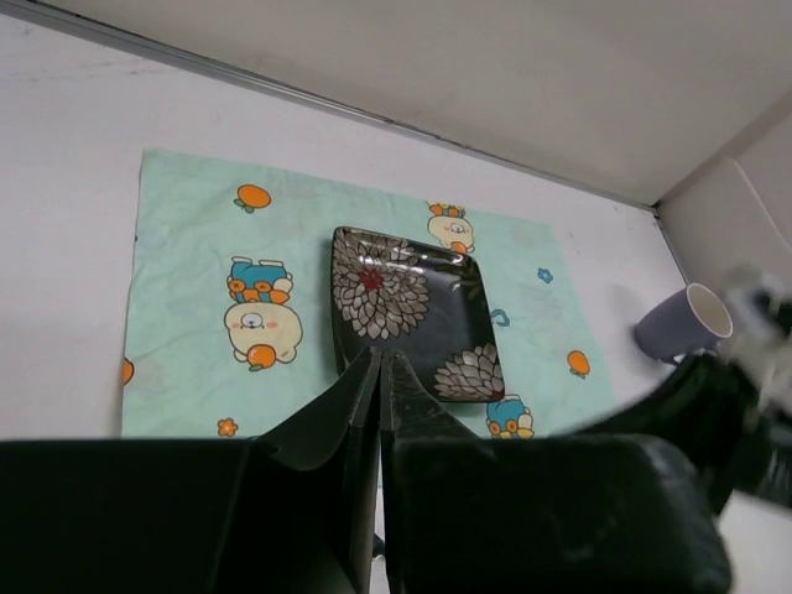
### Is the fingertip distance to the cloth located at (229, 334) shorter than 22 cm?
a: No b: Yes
a: No

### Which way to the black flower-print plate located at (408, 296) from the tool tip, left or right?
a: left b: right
b: right

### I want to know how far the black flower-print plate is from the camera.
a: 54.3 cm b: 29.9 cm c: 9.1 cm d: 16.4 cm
a: 54.3 cm

